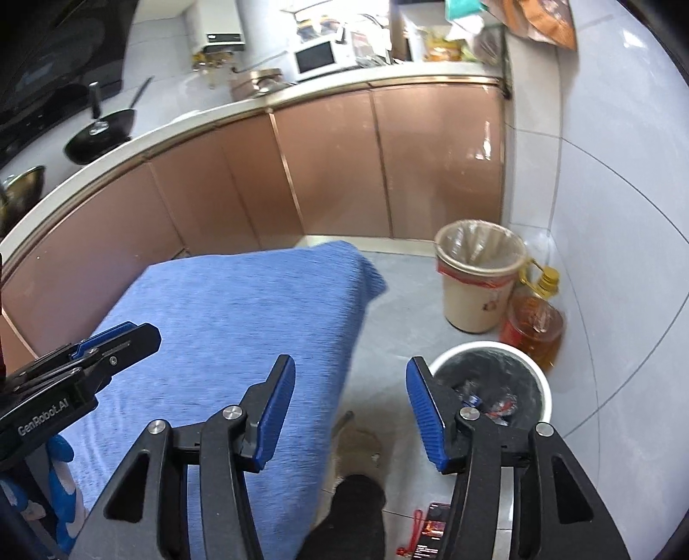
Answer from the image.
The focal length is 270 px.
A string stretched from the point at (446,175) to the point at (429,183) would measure 75 mm.
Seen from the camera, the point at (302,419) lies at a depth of 219 mm.
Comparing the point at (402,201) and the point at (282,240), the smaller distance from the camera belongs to the point at (402,201).
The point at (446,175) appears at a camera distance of 858 mm.
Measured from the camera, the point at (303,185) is 1119 mm away.
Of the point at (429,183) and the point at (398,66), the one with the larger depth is the point at (429,183).
